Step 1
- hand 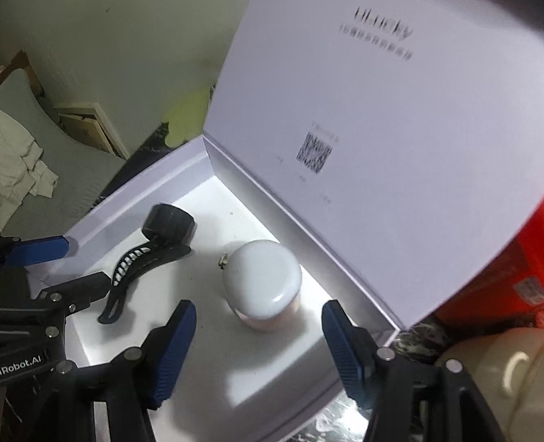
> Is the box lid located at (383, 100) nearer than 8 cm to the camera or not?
No.
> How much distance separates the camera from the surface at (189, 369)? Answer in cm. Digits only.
16.7
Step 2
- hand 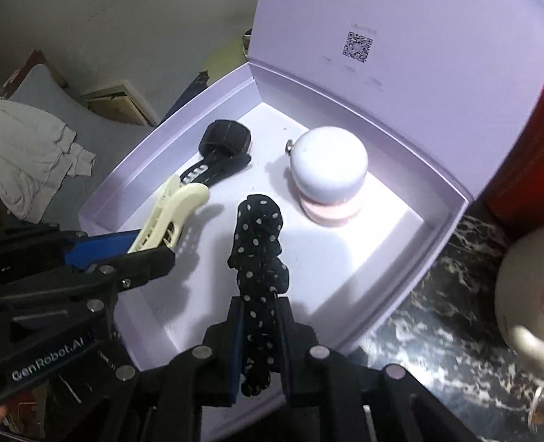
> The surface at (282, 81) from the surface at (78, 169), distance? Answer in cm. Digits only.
76.5
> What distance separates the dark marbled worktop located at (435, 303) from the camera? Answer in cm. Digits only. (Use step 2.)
15.2
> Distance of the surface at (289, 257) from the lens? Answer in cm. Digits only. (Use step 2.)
18.7
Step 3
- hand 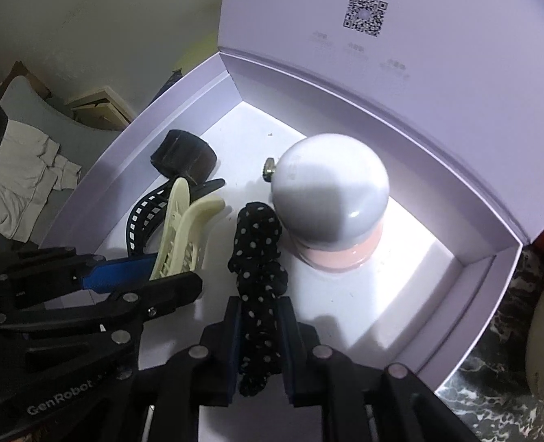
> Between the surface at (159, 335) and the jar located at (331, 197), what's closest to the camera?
jar located at (331, 197)
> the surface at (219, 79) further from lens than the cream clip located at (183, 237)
Yes.
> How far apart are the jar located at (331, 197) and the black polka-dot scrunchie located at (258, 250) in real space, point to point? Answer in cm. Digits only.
5.2
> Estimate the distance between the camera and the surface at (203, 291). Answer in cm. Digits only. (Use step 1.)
20.0
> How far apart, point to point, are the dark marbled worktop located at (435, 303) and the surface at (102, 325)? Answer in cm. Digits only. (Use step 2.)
20.5
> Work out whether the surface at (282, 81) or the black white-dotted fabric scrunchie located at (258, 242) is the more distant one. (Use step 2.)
surface at (282, 81)
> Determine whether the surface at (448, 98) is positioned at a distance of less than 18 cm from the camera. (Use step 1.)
Yes.
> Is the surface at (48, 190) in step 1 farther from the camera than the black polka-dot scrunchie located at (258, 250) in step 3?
Yes.
